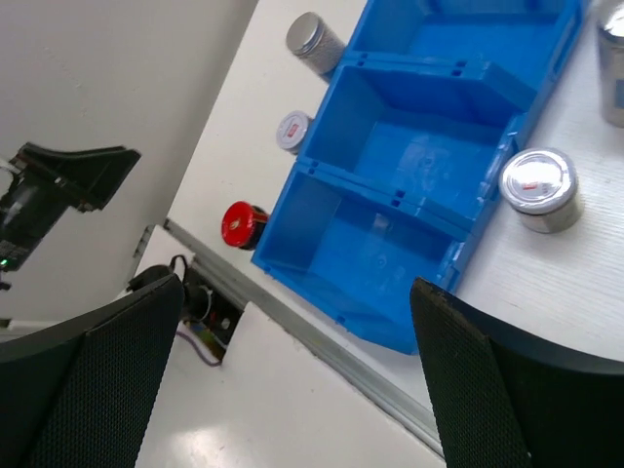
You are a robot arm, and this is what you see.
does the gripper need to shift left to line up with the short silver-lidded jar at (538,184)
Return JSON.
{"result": false}
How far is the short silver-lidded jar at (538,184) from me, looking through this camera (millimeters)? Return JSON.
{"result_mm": 341}
